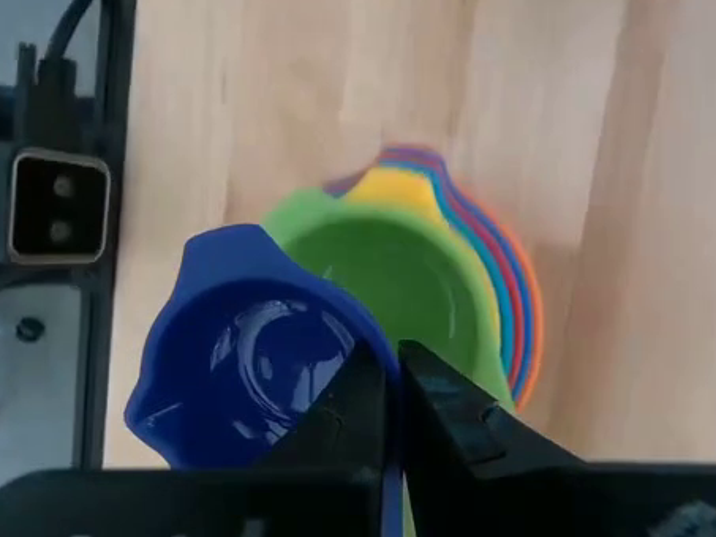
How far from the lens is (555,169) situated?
17.4 centimetres

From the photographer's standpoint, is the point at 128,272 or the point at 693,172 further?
the point at 128,272

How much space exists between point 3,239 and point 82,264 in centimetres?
3.4

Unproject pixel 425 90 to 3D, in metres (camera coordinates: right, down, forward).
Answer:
(0.024, -0.064, 0.186)

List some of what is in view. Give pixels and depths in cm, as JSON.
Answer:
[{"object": "dark blue cup", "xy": [250, 364], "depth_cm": 11.6}, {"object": "green cup", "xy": [419, 285], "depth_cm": 13.0}]

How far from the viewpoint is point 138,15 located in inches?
8.87

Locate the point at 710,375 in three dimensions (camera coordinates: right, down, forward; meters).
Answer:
(0.111, 0.034, 0.163)

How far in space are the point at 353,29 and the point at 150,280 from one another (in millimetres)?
139

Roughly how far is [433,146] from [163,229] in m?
0.12

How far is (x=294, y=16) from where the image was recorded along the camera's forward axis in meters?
0.20

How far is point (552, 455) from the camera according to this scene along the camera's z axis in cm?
6.2

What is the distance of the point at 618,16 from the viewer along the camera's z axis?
16.5 centimetres

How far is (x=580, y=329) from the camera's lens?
0.17 metres

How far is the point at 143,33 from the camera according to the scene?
22.5cm

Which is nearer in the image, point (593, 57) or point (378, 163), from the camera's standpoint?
point (593, 57)

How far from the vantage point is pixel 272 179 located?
20.9 cm

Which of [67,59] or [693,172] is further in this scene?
[67,59]

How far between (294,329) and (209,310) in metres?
0.02
